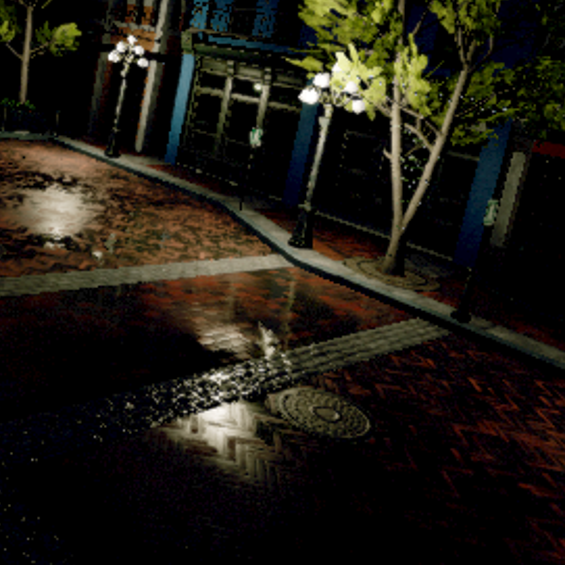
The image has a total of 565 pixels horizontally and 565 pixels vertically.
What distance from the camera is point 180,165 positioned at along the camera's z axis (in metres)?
20.6

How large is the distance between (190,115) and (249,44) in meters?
3.01

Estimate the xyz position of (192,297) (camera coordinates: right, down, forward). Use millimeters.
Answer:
(-1318, 166, 9596)

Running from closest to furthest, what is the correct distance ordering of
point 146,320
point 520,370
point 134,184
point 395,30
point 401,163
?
point 146,320 → point 520,370 → point 395,30 → point 401,163 → point 134,184

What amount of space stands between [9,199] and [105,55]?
12455mm

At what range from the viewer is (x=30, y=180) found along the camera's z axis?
47.9 feet

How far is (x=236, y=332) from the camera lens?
8.70 m

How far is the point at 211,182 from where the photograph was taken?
19.1m

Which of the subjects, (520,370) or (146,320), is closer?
(146,320)

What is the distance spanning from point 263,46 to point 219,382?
1367 centimetres

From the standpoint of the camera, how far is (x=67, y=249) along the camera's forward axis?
10402 mm

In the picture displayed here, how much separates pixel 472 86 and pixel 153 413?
9.40 m

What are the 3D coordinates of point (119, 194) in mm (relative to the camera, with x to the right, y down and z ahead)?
(-3853, -2079, 15218)

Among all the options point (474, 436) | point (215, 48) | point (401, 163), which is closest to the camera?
point (474, 436)

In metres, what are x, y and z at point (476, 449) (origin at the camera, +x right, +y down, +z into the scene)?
(1.89, 1.60, 7.29)

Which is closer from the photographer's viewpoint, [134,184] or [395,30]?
[395,30]

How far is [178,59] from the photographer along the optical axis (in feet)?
71.8

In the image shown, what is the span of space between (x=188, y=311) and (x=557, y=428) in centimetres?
457

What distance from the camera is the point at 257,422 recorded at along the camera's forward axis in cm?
668

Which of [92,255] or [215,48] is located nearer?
[92,255]

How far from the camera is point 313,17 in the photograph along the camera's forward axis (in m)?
13.1

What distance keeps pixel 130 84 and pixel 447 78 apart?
505 inches

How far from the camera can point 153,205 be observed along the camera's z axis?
14.9m
